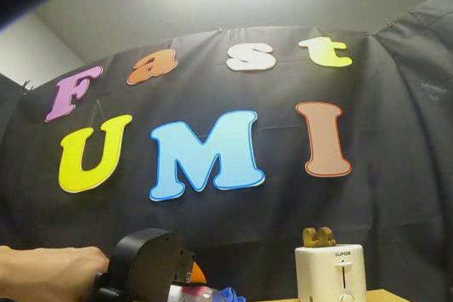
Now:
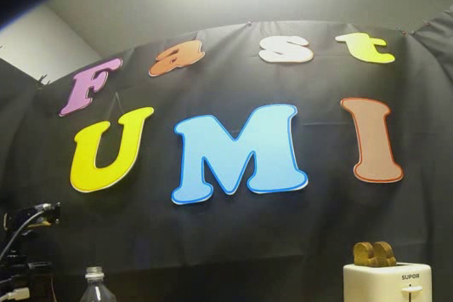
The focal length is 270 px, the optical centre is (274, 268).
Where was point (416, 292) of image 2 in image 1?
[347, 266]
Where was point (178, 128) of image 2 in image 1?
[153, 133]
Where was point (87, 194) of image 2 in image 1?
[75, 194]
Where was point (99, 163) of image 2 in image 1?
[85, 166]
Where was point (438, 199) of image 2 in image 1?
[384, 190]
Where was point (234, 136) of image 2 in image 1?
[202, 140]
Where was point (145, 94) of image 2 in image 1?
[124, 102]
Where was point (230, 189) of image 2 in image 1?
[199, 186]
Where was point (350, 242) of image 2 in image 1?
[301, 228]
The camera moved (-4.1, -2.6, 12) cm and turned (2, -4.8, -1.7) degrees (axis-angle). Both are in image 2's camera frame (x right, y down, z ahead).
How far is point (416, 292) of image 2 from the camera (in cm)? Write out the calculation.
Same point in image 1: (347, 266)
Lens distortion: too large to triangulate
Depth by eye ≈ 42.1 cm
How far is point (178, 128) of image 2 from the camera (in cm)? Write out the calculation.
Same point in image 1: (153, 133)
Lens distortion: too large to triangulate
Depth by eye ≈ 66.4 cm
